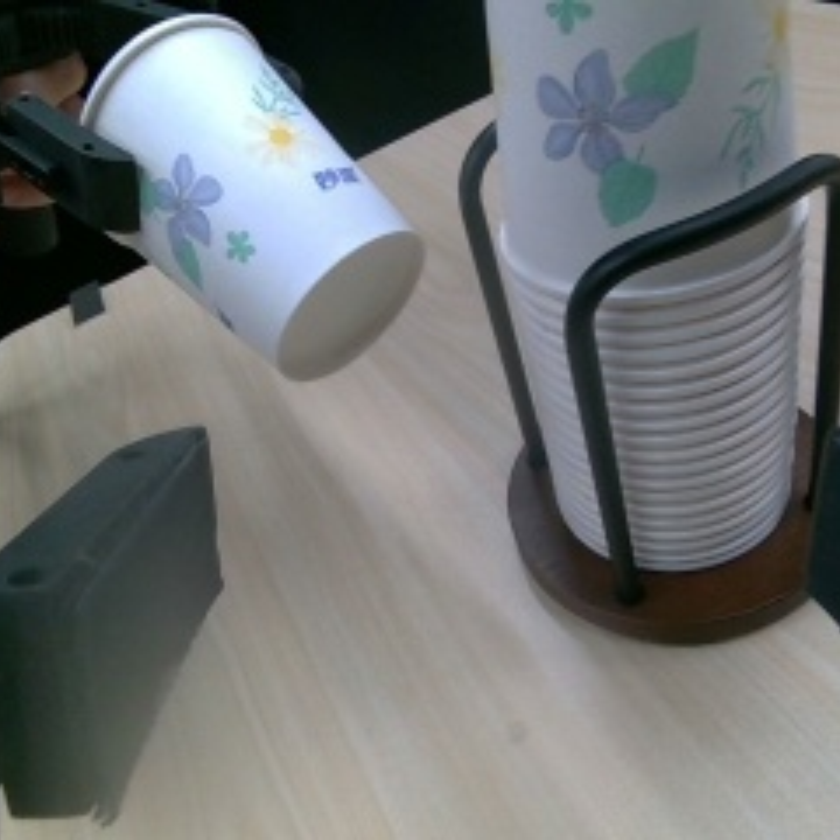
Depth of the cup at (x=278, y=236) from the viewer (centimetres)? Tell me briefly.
The estimated depth of the cup at (x=278, y=236) from the camera is 18.3 centimetres.
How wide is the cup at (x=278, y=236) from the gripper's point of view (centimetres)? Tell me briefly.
A gripper closing on the cup at (x=278, y=236) needs an opening of about 5.7 centimetres.
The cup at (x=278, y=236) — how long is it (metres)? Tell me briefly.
The estimated length of the cup at (x=278, y=236) is 0.098 metres.
